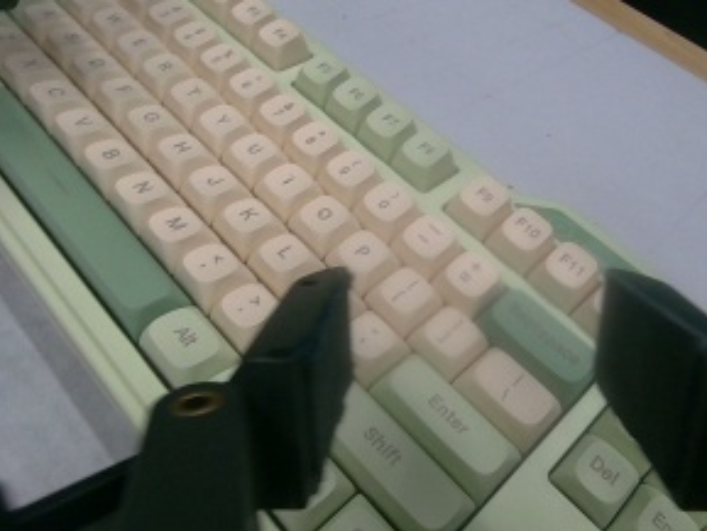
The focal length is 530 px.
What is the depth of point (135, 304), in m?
0.14
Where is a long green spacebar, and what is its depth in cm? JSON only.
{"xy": [128, 280], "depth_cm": 14.7}
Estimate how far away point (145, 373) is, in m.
0.14
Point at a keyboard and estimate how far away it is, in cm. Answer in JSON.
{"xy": [187, 165], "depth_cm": 17.4}
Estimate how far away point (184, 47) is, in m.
0.21
